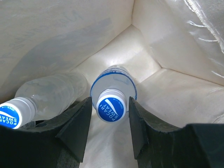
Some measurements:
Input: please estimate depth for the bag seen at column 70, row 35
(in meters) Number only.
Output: 0.18
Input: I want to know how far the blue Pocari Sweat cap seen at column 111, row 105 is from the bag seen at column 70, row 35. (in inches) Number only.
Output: 4
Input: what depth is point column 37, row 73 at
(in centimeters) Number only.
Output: 24
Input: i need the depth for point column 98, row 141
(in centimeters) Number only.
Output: 19
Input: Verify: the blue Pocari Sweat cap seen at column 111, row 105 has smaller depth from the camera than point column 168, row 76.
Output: Yes
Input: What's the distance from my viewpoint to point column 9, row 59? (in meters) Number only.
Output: 0.16
